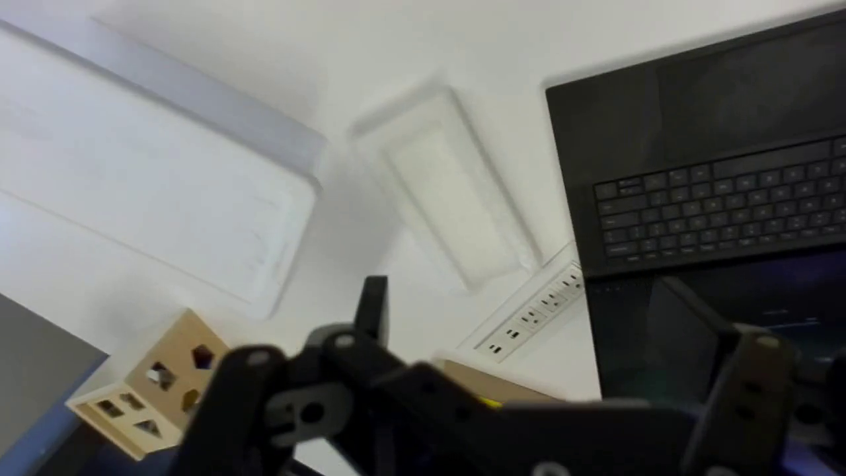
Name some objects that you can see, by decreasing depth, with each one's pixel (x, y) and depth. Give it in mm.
1. white power strip: [556, 294]; 586 mm
2. white rectangular tray: [425, 156]; 515 mm
3. black laptop: [720, 168]; 459 mm
4. white rectangular tray: [106, 185]; 458 mm

